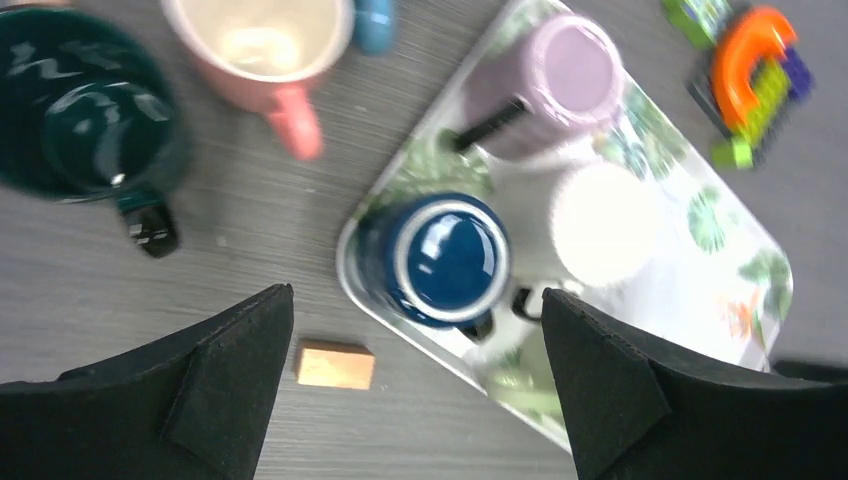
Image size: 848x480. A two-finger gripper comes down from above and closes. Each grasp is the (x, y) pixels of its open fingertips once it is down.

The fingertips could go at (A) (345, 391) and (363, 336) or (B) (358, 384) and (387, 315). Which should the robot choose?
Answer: A

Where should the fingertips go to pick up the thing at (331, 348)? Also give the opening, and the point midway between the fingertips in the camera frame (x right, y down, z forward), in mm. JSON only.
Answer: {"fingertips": [[270, 343], [384, 384]], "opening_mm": 89, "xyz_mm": [-68, 88, 312]}

